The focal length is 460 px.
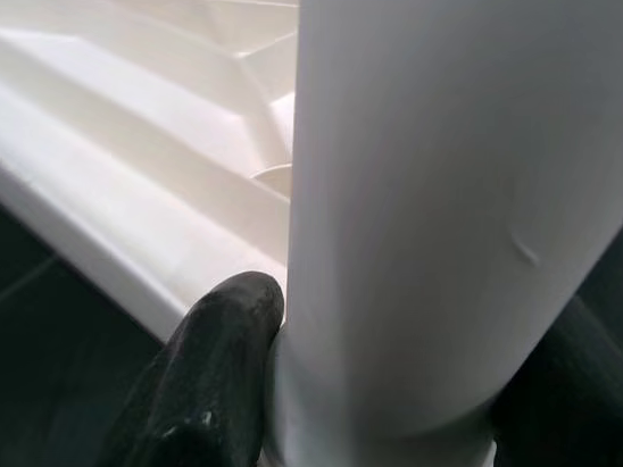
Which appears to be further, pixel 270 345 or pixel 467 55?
pixel 270 345

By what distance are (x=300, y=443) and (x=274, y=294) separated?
25 millimetres

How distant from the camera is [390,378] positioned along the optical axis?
5.9cm

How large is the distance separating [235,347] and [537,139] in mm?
50

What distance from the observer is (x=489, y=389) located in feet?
0.202

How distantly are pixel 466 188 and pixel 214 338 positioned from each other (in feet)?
0.131

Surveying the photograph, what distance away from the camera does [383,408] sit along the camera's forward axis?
0.201ft

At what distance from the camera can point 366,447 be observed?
0.210 ft

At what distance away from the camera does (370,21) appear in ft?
0.172

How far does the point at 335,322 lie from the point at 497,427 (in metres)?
0.029

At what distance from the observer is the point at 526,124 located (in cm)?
6.0

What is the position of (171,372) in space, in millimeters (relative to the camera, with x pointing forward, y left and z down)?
(61, 18, 18)

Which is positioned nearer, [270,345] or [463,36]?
[463,36]

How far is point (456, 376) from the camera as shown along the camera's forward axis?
2.38 inches

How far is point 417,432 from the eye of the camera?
0.064 m

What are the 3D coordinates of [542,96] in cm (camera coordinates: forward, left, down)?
(5.9, -3.0, -1.8)

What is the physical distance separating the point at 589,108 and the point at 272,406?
0.203 ft

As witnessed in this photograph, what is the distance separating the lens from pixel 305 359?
0.065 m

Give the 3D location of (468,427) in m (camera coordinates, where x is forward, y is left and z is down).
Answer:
(0.066, -0.023, 0.028)
